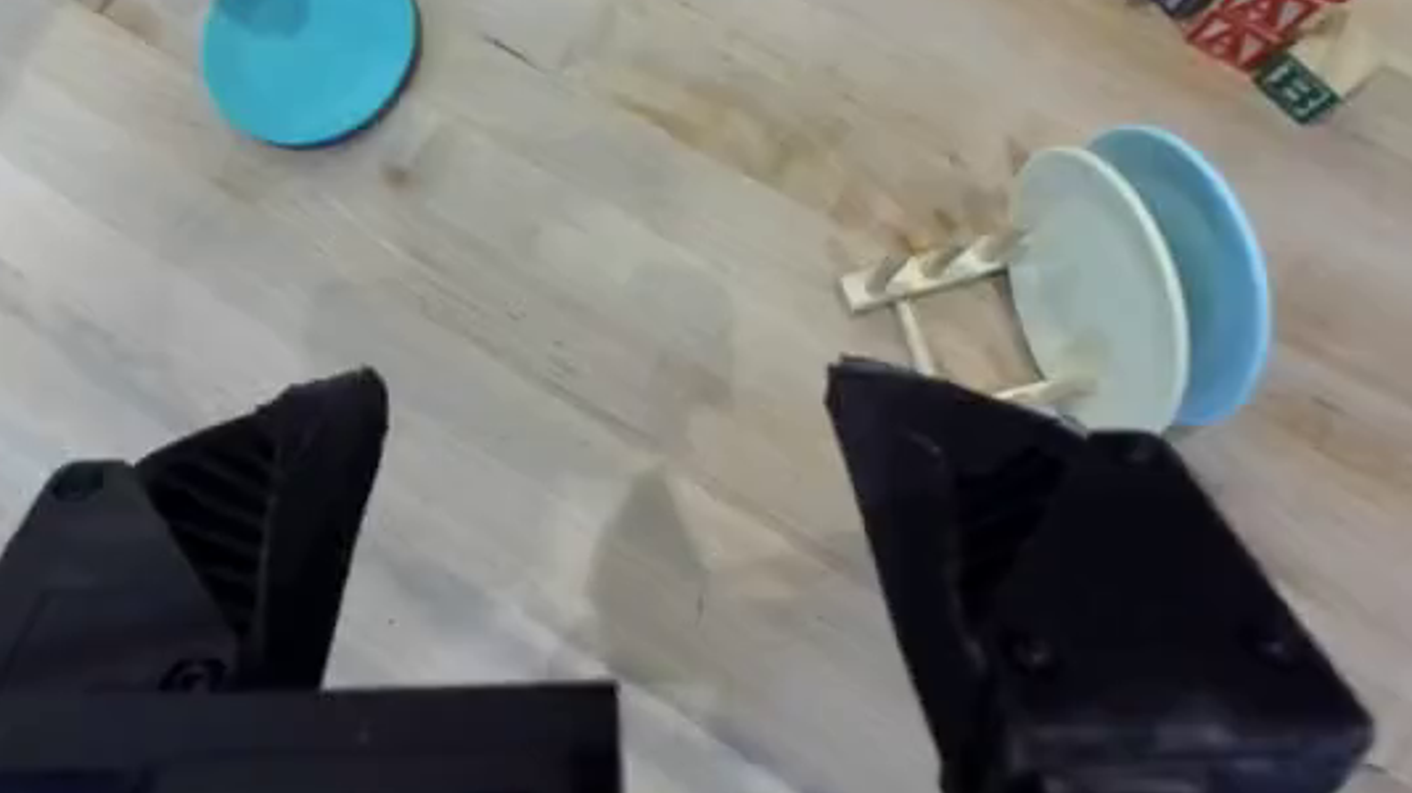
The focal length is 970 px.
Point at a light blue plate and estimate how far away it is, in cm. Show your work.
Pixel: (310, 38)
Endpoints: (204, 39), (416, 39)
Span in the image = 416 - 204 = 212 px
Actual span ~ 11.4 cm
Distance = focal length * actual span / span in the image = 970 * 11.4 / 212 = 52.2 cm
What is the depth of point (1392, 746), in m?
0.380
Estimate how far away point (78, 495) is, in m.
0.137
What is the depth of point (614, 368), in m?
0.449
